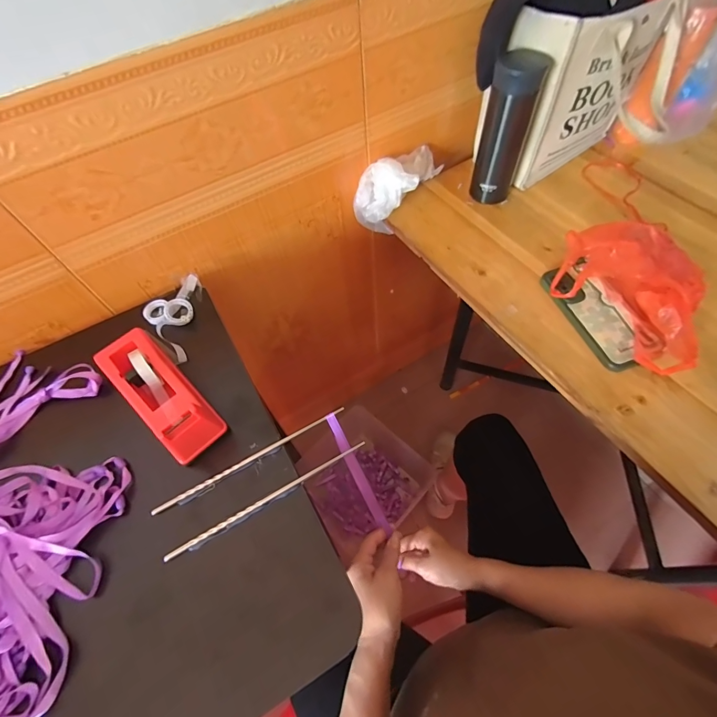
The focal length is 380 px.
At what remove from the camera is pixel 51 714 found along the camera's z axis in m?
0.32

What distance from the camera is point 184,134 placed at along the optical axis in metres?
0.45

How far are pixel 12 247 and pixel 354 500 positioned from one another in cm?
93.5

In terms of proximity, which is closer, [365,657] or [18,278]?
[365,657]

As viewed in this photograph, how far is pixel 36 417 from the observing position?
0.47m

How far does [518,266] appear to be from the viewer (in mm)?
554

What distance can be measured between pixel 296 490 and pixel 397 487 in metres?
0.81

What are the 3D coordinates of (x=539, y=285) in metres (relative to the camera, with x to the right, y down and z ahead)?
(0.254, -0.102, 0.533)

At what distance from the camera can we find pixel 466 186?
0.65 metres

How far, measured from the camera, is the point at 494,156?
0.58m

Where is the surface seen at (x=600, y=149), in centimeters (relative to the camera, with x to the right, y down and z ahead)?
(44.2, -38.3, 69.4)

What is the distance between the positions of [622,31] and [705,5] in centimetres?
21.1

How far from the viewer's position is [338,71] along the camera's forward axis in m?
0.49

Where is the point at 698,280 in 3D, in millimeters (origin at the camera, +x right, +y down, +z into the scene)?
(425, -98, 474)

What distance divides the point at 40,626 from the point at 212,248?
1.566 ft

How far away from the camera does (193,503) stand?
397mm

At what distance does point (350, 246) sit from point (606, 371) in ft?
1.57

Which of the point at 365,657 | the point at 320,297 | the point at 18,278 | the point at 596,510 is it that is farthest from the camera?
the point at 596,510

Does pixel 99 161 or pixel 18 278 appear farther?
pixel 18 278

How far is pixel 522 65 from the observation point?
495 millimetres

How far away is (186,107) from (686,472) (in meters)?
0.68

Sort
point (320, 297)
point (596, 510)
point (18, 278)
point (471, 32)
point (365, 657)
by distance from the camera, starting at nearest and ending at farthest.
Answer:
point (365, 657)
point (18, 278)
point (471, 32)
point (320, 297)
point (596, 510)

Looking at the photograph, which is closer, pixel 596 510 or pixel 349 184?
pixel 349 184
